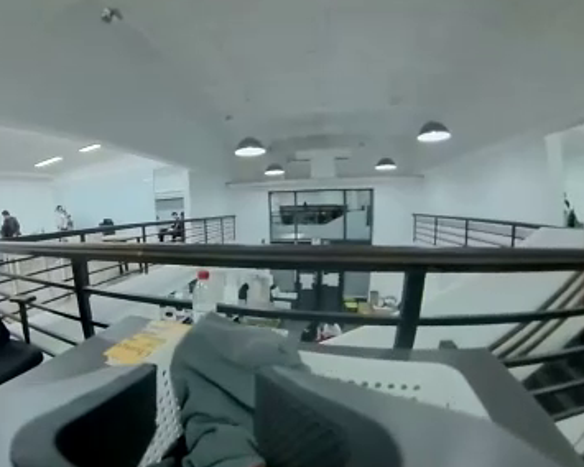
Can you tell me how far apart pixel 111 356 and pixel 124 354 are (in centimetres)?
3.6

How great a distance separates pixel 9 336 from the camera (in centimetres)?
77.7

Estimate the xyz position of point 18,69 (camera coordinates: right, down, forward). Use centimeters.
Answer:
(-232.9, -163.2, 114.2)

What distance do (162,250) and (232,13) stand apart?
3142mm

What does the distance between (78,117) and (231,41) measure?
7.265 ft

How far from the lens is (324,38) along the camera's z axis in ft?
10.07

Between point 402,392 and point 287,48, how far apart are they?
403.1 cm

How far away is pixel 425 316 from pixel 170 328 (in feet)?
2.65

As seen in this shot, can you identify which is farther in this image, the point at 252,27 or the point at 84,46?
the point at 252,27

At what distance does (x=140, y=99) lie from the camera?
2762mm

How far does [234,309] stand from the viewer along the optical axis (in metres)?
0.82

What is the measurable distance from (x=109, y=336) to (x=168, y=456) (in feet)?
1.79

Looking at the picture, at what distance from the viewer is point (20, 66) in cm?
114.7

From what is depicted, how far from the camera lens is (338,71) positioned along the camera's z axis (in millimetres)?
3766

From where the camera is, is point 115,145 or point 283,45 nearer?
point 115,145

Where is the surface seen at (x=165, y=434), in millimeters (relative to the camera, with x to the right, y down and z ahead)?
(-143, 263, 235)

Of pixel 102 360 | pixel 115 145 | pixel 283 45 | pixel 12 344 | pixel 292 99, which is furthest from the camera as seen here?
pixel 292 99

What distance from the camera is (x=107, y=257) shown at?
829mm

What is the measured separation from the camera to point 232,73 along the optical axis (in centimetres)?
345.8

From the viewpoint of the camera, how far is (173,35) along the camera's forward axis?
7.947 feet

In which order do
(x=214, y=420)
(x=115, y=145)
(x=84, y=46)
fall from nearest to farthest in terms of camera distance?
(x=214, y=420) → (x=84, y=46) → (x=115, y=145)

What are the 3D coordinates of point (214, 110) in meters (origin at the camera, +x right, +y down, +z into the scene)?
(-1.353, -2.377, 4.346)

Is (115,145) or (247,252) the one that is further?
(115,145)
